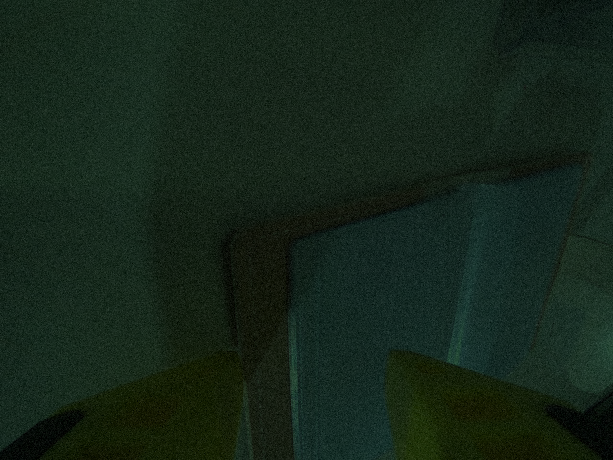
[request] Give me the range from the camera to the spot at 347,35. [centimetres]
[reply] 8.4
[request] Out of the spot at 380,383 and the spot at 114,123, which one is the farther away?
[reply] spot at 380,383
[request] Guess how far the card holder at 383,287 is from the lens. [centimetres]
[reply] 10.7
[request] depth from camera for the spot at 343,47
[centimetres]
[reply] 8.5
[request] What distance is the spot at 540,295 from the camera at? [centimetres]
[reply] 16.7
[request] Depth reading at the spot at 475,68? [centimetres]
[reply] 11.0
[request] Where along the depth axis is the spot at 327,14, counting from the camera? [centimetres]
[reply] 8.0
